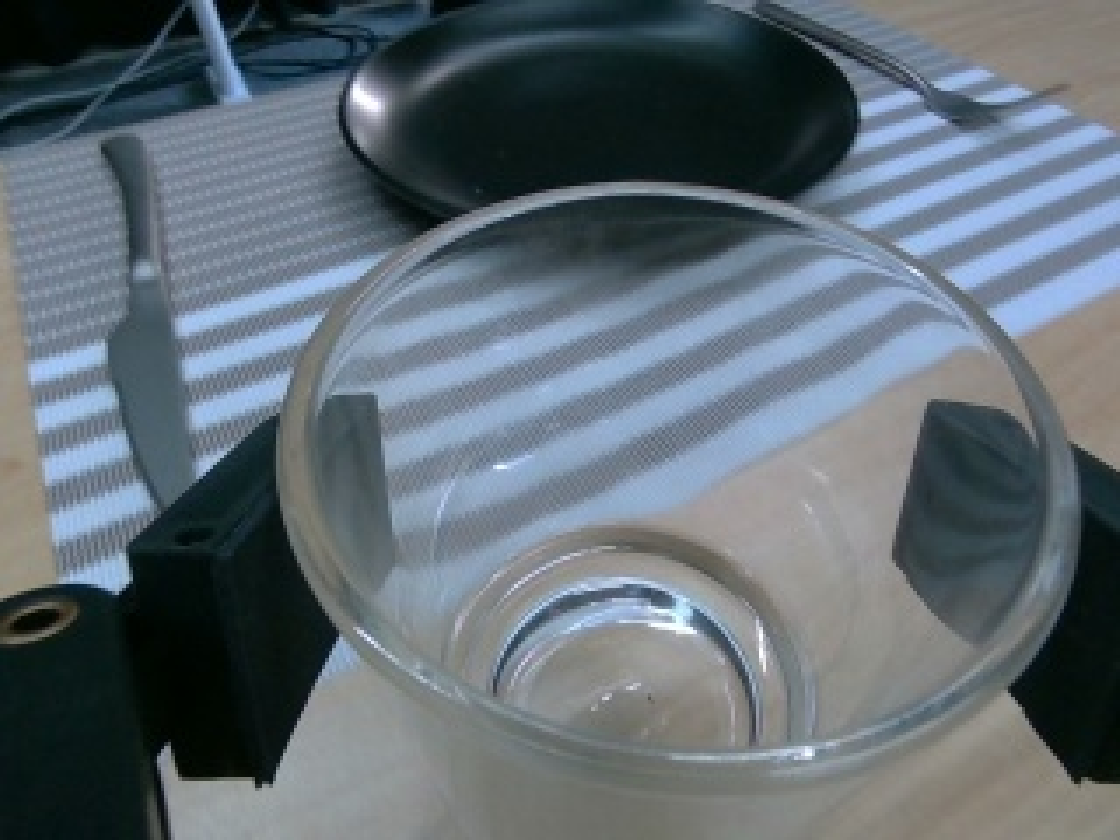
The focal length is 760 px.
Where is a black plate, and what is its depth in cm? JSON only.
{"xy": [540, 96], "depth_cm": 34.8}
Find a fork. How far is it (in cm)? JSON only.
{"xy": [964, 110], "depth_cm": 36.0}
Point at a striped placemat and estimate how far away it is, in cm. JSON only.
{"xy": [1034, 204], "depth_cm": 30.8}
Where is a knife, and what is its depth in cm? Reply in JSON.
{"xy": [145, 341], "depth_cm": 25.1}
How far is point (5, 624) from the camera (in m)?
0.06
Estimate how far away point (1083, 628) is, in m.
0.07
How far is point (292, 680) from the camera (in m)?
0.08
